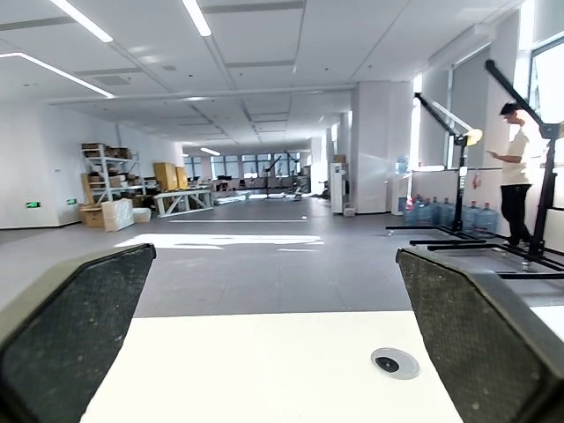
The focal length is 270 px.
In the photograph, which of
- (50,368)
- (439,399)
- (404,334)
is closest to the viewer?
(50,368)

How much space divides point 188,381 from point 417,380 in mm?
275

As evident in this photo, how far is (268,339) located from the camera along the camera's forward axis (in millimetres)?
403

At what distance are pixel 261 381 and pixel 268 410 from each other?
0.041 metres

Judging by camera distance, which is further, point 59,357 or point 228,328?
point 228,328

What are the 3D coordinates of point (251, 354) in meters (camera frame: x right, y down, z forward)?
(-0.042, 0.172, 0.372)

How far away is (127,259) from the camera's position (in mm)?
82

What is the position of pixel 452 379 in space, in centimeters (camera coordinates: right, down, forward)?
(4.4, 3.8, 6.9)

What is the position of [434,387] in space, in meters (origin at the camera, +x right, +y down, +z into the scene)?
(0.173, 0.178, 0.305)

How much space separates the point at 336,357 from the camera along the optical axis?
1.182 ft

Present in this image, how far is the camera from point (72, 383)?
0.203 feet

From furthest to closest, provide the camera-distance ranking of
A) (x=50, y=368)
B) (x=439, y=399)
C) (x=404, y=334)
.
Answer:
(x=404, y=334) → (x=439, y=399) → (x=50, y=368)

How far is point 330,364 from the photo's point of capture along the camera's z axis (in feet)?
1.141

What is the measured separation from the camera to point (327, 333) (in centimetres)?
41.3

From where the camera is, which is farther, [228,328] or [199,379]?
[228,328]

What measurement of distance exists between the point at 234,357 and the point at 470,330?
0.358 m

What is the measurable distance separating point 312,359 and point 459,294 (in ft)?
1.089

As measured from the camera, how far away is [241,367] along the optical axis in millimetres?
352

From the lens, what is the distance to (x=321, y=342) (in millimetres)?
391

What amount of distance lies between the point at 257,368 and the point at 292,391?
0.188 feet

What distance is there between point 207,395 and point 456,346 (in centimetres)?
31.9

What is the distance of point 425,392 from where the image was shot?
0.979 feet

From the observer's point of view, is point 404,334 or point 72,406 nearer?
point 72,406
